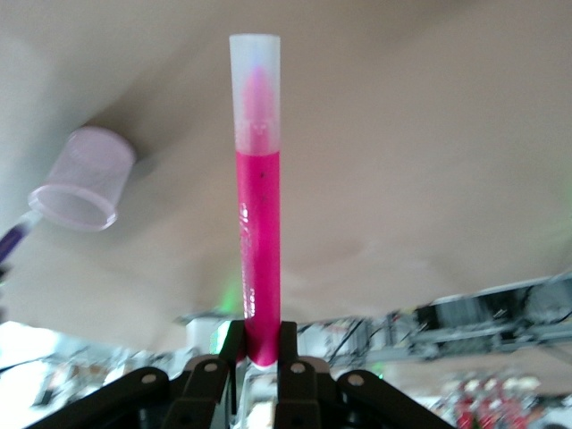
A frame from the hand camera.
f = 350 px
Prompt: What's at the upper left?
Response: It is a translucent, pale pinkish cup.

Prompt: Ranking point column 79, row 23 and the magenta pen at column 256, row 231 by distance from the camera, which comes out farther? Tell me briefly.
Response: Point column 79, row 23, by depth.

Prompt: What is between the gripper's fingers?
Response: A bright pink marker with a translucent cap is between the gripper's fingers.

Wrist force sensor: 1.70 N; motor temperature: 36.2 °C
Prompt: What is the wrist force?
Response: The wrist force reads 1.70 N.

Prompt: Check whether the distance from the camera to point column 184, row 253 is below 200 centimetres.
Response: yes

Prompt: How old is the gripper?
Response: Can't tell from a photo.

